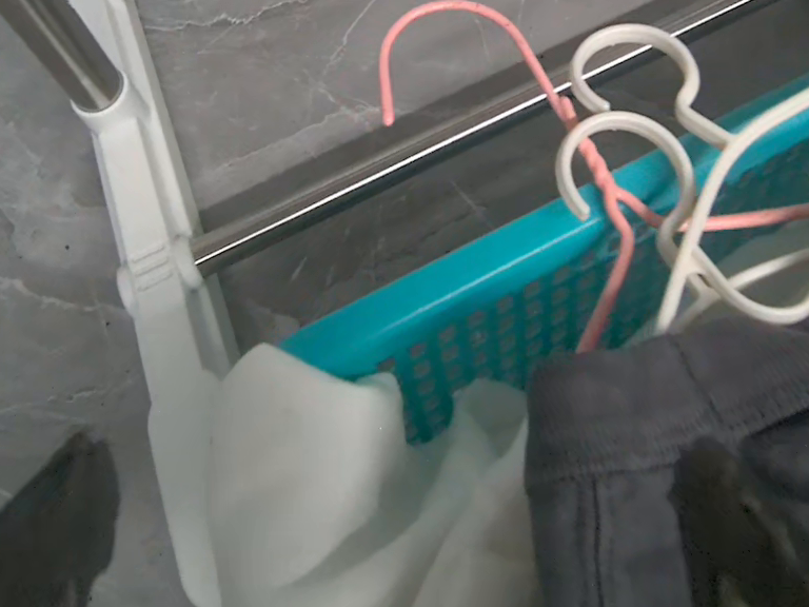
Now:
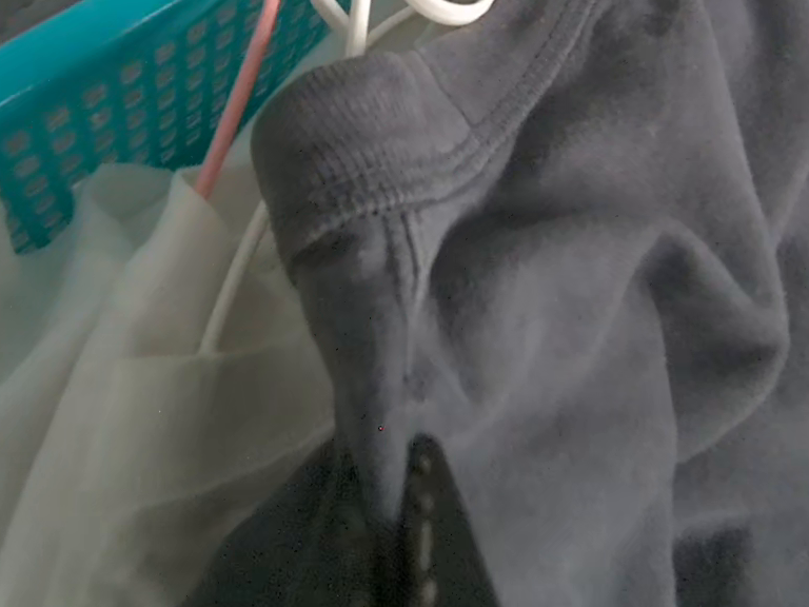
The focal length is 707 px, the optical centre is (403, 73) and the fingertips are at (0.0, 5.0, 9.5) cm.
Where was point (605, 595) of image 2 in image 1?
out of view
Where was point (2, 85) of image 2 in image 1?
[410, 303]
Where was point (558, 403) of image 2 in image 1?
out of view
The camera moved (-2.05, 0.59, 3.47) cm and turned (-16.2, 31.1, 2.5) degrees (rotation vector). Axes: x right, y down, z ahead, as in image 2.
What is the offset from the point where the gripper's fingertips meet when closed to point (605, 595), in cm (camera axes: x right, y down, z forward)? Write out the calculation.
In image 1: out of view, so can't triangulate
Estimated depth: about 12.6 cm
Right of the camera: about 3.6 cm
Down from the camera: about 8.7 cm
Offset = (right, down, depth) - fingertips = (3.6, 8.7, 12.6) - (0.0, 5.0, 9.5) = (3.6, 3.7, 3.1) cm
Between the fingers? no
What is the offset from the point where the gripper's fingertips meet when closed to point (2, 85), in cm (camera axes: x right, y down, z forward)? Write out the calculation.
In image 1: (410, 303)
Lens distortion: small, but non-square pixels can throw off triangulation
Estimated depth: about 16.0 cm
Right of the camera = (x - centre x) * depth / focal length = (2 - 403) * 16.0 / 707 = -9.1 cm
Down from the camera = (y - centre y) * depth / focal length = (85 - 73) * 16.0 / 707 = 0.3 cm
Offset = (right, down, depth) - fingertips = (-9.1, 0.3, 16.0) - (0.0, 5.0, 9.5) = (-9.1, -4.7, 6.5) cm
Between the fingers? no
